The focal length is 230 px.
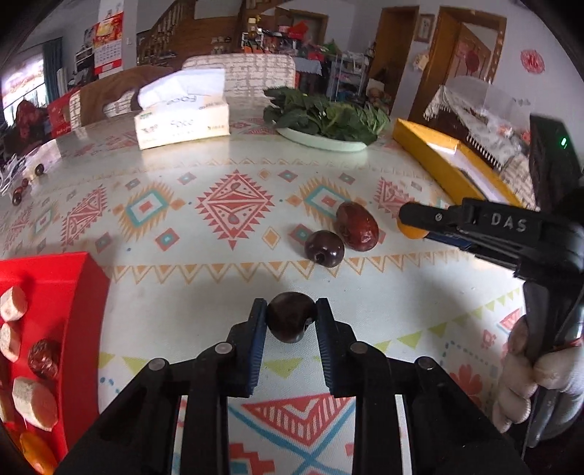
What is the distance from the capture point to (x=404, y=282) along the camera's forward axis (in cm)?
16.6

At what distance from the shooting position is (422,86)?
1763 millimetres

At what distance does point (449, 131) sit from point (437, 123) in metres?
0.166

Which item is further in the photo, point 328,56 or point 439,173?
point 328,56

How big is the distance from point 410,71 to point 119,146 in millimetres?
3134

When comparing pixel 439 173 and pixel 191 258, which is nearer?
pixel 191 258

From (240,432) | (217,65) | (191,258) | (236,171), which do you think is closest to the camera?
(240,432)

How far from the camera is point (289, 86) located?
0.672 metres

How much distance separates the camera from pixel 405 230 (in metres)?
0.169

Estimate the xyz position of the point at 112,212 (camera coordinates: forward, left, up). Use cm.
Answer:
(17.5, 18.4, 3.4)

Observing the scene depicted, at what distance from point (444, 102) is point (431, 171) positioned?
1526 millimetres

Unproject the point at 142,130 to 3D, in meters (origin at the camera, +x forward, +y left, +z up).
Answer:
(0.230, 0.205, 0.159)

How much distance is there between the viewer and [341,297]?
5.98 inches

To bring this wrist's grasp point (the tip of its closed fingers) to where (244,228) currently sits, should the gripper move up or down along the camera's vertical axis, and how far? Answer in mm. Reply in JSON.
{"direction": "up", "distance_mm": 49}

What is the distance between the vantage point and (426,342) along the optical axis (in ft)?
0.437

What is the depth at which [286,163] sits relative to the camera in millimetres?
258

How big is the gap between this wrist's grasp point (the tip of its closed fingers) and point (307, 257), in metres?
0.050

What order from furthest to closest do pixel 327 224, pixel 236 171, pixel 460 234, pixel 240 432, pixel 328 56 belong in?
pixel 328 56, pixel 236 171, pixel 327 224, pixel 460 234, pixel 240 432

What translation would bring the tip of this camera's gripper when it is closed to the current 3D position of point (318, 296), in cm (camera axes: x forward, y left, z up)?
(2.0, -1.9, 0.0)

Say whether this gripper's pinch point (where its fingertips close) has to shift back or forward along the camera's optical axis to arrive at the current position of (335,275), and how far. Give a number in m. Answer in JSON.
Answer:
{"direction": "forward", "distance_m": 0.033}

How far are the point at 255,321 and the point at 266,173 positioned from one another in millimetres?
184

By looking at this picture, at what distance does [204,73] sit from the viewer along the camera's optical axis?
0.235m

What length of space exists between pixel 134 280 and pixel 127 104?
2.592 feet

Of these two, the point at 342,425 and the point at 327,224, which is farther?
the point at 327,224

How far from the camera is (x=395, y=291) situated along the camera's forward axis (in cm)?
16.0

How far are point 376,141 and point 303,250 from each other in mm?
312

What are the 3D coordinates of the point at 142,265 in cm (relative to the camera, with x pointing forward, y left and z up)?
(14.5, 11.4, -1.4)
